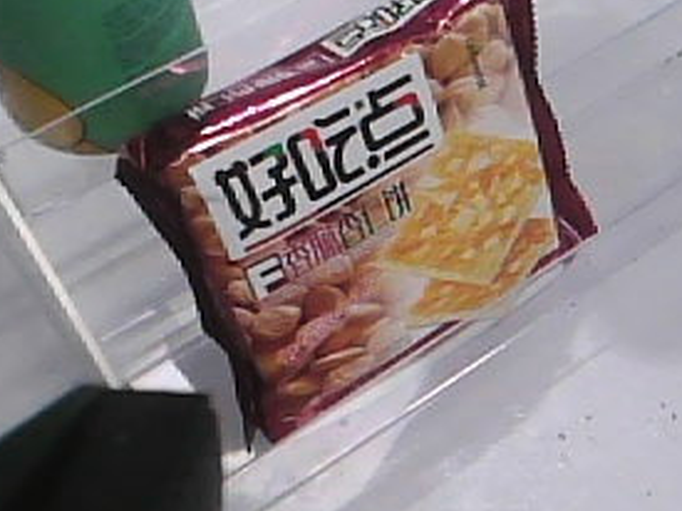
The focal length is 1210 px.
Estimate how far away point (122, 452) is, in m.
0.103
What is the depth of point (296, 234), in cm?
37.5
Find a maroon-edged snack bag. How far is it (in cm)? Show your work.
Position in the image: (363, 197)
Endpoints: (195, 292), (546, 107)
Apparent size = √((546 - 195)² + (292 - 107)²) = 397 px
Real size ≈ 13.4 cm
Distance from the camera = focal length × real size / apparent size = 1210 × 13.4 / 397 = 40.8 cm
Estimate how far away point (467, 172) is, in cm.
40.5
